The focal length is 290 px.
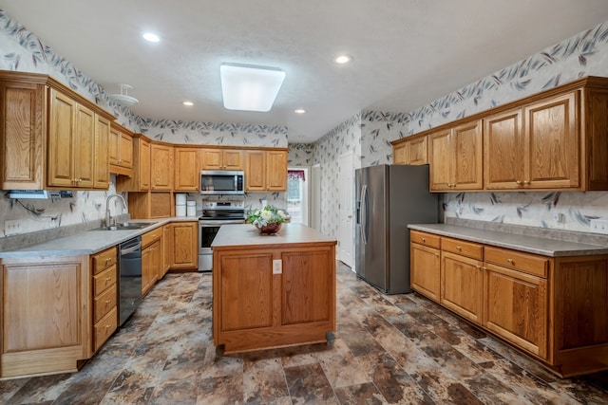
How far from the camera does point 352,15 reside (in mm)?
2176

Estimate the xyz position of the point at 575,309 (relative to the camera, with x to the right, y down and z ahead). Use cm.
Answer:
(201, 79, 212)

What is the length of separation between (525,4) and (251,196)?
14.9 ft

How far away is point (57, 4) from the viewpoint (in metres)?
2.07

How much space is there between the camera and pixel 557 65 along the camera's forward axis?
2.59m

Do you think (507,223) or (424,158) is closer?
(507,223)

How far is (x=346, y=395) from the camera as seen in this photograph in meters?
1.88

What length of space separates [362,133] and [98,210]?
3.82 metres

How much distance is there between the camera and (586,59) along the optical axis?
2381 millimetres

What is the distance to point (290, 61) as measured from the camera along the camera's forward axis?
2.90m

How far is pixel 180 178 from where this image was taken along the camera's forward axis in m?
5.01

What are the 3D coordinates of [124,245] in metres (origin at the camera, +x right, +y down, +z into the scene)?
(-1.75, 0.42, 2.80)

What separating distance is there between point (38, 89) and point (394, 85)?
3442 mm

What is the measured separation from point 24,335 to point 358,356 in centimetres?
248

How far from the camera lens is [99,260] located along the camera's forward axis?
7.47 feet

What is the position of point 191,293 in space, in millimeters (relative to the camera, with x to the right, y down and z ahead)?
(-1497, 1213, 3812)

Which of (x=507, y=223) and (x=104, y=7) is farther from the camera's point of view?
(x=507, y=223)

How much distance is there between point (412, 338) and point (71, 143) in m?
3.42

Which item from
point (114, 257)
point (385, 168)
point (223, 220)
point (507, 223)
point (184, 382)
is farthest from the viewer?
point (223, 220)

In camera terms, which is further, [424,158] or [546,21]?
[424,158]

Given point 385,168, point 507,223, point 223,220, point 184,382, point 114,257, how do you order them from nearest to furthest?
1. point 184,382
2. point 114,257
3. point 507,223
4. point 385,168
5. point 223,220

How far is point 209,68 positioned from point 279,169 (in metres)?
2.47

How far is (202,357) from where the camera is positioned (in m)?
2.33
